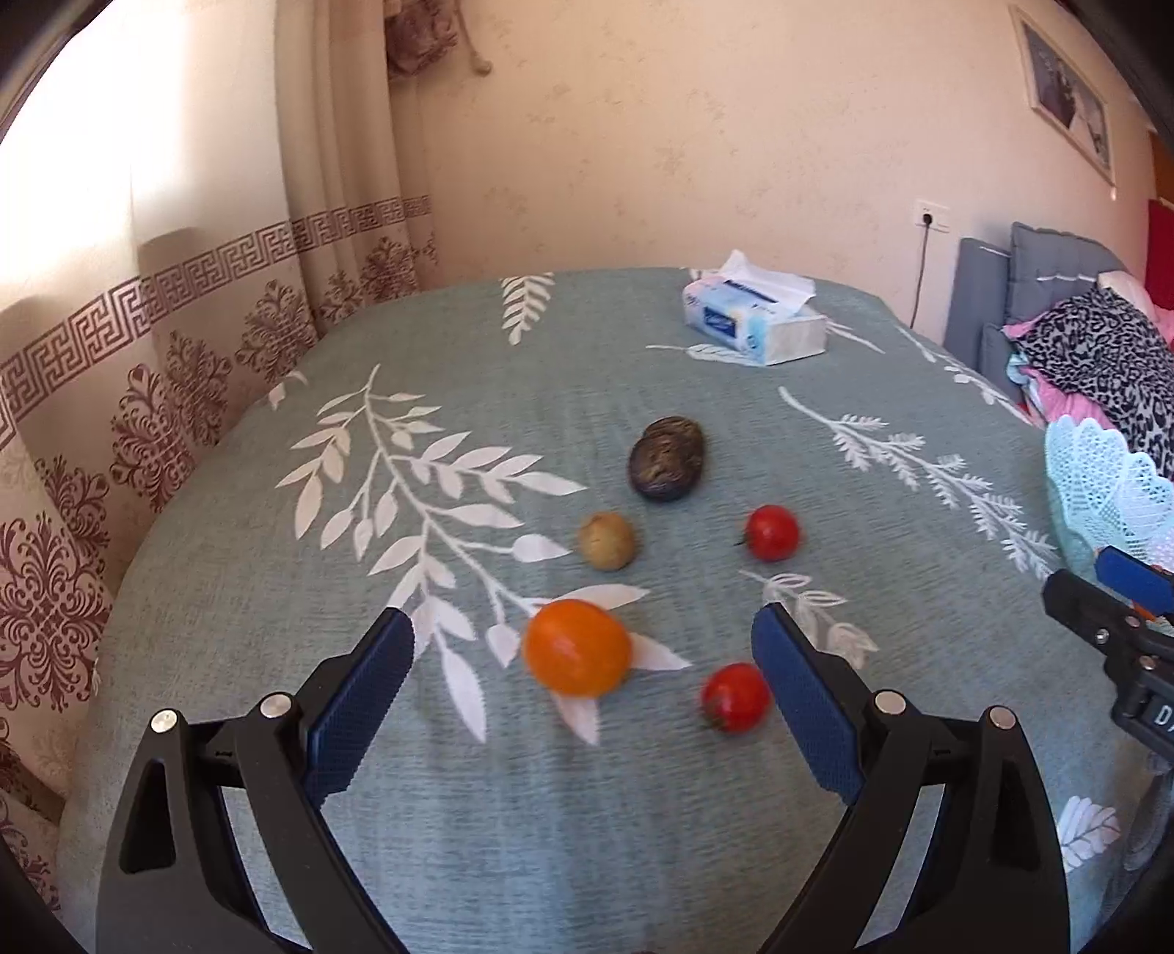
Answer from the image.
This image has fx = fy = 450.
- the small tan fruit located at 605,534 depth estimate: 0.207 m
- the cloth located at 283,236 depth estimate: 0.404 m
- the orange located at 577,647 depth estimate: 0.154 m
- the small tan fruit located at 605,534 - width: 0.026 m
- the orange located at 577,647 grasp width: 0.040 m
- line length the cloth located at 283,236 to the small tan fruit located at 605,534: 0.538 m
